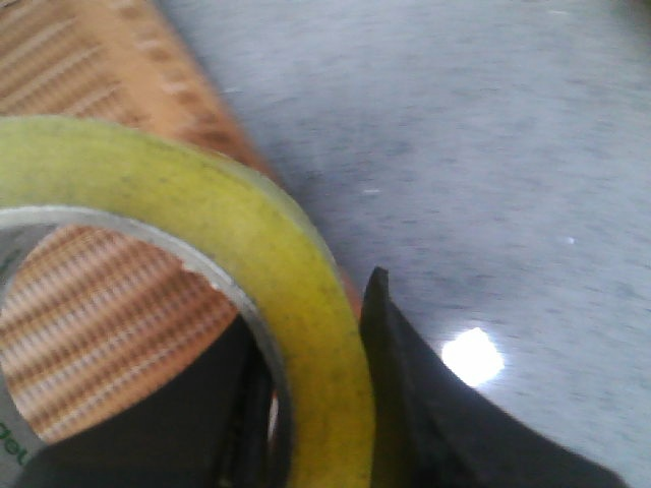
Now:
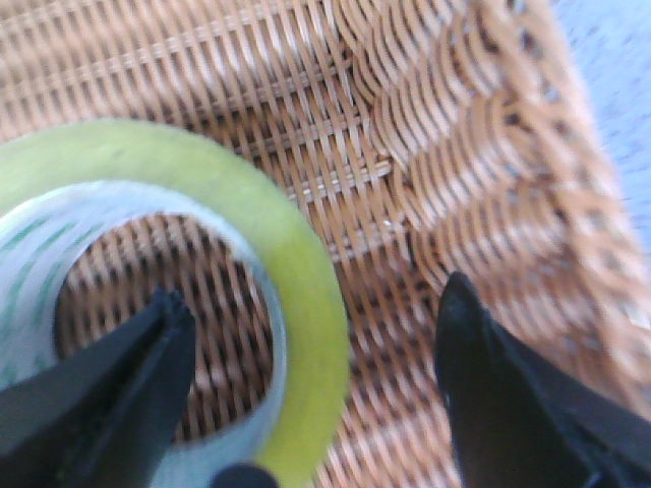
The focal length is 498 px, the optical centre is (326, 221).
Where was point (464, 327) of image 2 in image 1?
on the gripper
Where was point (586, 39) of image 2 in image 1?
[305, 55]
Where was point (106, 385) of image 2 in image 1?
on the gripper
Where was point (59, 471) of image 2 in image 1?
on the gripper
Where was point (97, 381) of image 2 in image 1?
on the gripper
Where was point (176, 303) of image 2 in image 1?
on the gripper
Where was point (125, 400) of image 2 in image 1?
on the gripper
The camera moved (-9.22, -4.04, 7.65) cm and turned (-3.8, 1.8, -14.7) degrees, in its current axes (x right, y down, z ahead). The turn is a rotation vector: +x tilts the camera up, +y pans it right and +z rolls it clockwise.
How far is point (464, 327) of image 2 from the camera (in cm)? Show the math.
In image 1: it moves with the camera, so can't triangulate
Depth ≈ 10.1 cm
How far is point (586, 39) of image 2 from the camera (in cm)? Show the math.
In image 1: (305, 55)
Lens distortion: small
Corrected for the turn = (305, 55) rotated by (3.8, -1.8, 14.7) degrees = (337, 16)
Disparity in x = 337 - 586 = -249 px
Pixels from centre = 337 - 326 = 11 px
Depth = (focal length * move right - pixels from centre * move ahead) / disparity = (498 * (-9.22) - 11 * 7.65) / (-249) = (-4591.56 - 84.15) / (-249) = -4675.71 / (-249) = 18.8 cm
